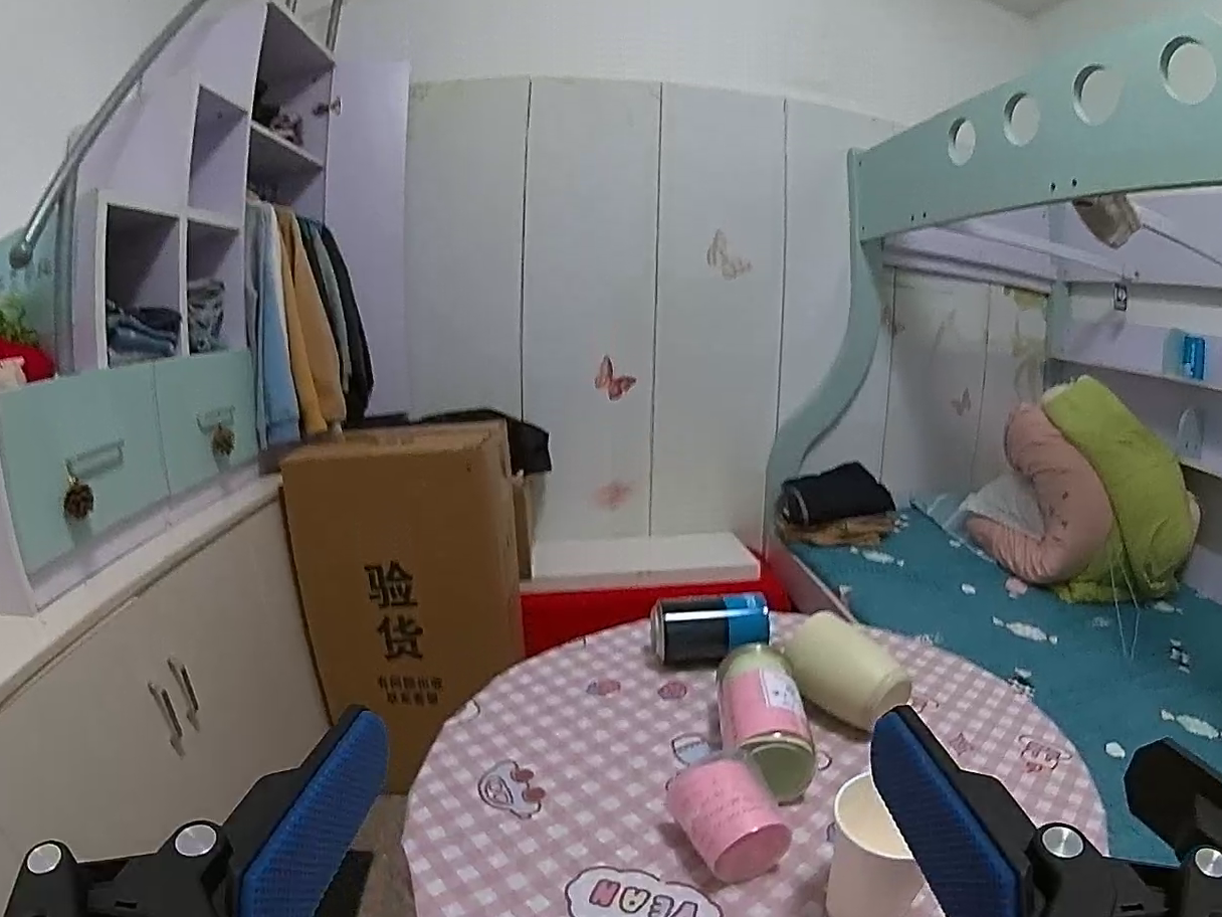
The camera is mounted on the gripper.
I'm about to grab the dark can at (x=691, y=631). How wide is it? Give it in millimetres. Just about 64 millimetres.
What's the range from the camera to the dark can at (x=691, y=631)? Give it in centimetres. I'd estimate 58.3 centimetres.
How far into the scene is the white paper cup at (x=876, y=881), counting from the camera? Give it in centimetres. Depth: 26.9 centimetres.
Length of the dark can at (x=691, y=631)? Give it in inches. Roughly 4.5 inches at its longest.
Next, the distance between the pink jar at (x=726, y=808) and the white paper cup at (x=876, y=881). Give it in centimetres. It's about 10.6 centimetres.
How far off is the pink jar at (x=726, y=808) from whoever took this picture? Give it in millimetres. Looks like 345 millimetres.
